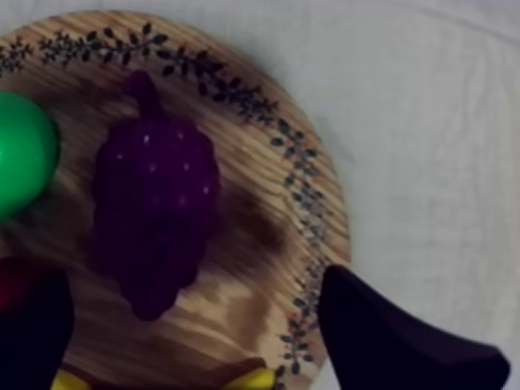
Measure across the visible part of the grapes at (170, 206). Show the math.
Real size ≈ 6.3 cm
Edges: (94, 177), (214, 224)
Apparent size = sqrt((214 - 94)^2 + (224 - 177)^2) = 129 px
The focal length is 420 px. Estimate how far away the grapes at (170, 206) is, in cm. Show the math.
Depth = focal length * real size / apparent size = 420 * 6.3 / 129 = 20.5 cm
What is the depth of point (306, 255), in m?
0.235
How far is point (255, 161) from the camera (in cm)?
23.2
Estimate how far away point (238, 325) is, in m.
0.240
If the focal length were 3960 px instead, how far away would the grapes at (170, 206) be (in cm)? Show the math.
Depth = focal length * real size / apparent size = 3960 * 6.3 / 129 = 193.4 cm
